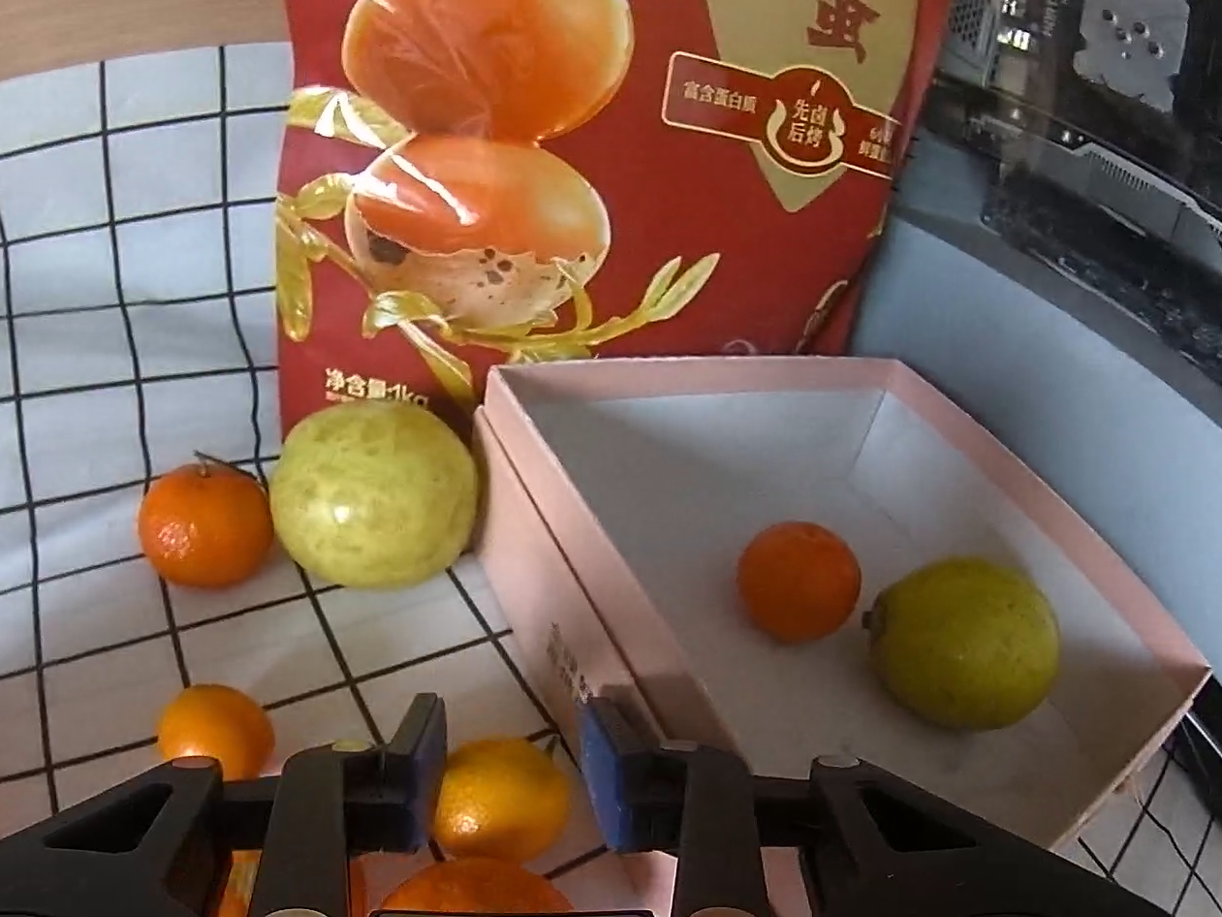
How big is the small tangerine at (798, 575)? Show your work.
True size ≈ 4.1 cm
Edge pixels: (798, 521), (798, 644)
Size in the image = 644 - 521 = 123 px
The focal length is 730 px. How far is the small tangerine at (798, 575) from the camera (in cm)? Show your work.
Depth = focal length × true size / size in the image = 730 × 4.1 / 123 = 24.3 cm
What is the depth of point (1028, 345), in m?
0.25
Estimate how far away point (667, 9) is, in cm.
17.9
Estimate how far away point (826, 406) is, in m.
0.29
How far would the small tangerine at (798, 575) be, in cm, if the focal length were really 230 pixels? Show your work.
Depth = focal length × true size / size in the image = 230 × 4.1 / 123 = 7.7 cm
